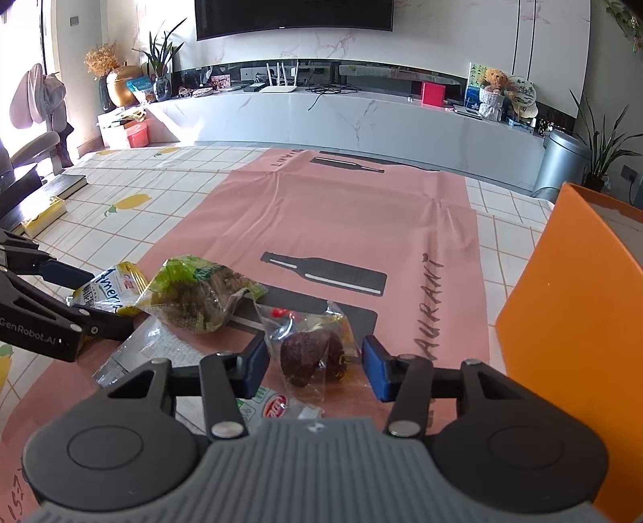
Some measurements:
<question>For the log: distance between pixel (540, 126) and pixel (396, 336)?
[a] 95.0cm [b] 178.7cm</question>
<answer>b</answer>
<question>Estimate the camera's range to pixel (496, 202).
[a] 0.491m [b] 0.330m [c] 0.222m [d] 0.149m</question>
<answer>b</answer>
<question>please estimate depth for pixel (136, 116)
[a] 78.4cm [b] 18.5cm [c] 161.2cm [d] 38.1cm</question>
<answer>c</answer>
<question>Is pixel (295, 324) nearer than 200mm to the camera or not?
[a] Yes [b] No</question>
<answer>a</answer>
